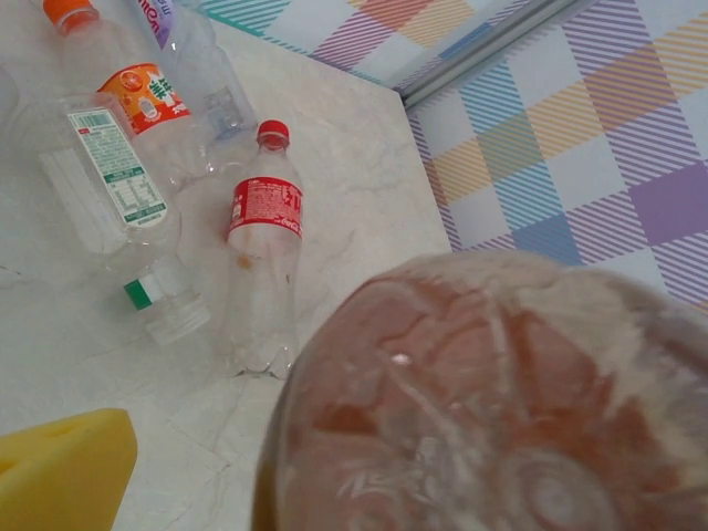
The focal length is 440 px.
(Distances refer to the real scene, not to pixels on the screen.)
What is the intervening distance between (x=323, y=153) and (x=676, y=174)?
0.472m

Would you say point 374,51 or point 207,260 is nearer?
point 207,260

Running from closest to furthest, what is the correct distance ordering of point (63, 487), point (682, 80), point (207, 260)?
point (63, 487)
point (207, 260)
point (682, 80)

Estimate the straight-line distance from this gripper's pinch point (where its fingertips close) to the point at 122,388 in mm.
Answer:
247

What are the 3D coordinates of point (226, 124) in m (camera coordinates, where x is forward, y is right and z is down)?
(0.371, -0.104, -0.122)

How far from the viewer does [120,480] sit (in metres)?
0.088

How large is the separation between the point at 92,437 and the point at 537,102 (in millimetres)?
746

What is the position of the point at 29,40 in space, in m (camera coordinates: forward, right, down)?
(0.308, -0.228, -0.162)

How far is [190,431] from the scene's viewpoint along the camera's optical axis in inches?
12.16

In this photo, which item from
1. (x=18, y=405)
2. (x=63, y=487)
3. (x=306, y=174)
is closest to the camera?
(x=63, y=487)

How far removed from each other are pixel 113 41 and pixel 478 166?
587mm

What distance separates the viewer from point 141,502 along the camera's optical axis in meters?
0.272

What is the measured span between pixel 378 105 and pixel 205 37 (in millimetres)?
355

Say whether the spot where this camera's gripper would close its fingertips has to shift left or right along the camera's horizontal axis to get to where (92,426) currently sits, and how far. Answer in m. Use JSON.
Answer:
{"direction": "left", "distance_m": 0.048}

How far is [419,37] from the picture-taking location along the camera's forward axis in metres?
0.637

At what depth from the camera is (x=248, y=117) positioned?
1.257ft

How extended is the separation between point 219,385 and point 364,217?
291 millimetres

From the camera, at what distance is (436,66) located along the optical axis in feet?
2.400

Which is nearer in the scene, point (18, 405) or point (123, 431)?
point (123, 431)

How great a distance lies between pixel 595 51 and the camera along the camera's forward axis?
61.9 centimetres

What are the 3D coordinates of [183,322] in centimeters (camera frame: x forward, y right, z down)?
(28.6, -10.8, 3.7)

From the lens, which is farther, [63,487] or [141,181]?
[141,181]

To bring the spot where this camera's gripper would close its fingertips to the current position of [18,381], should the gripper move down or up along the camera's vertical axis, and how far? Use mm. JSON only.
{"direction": "down", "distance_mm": 30}

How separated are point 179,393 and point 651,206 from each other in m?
0.636

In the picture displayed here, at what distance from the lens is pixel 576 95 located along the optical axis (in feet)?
2.095

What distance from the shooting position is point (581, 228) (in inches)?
25.70

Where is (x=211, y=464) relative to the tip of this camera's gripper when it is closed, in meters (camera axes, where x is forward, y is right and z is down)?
(0.220, -0.099, 0.108)
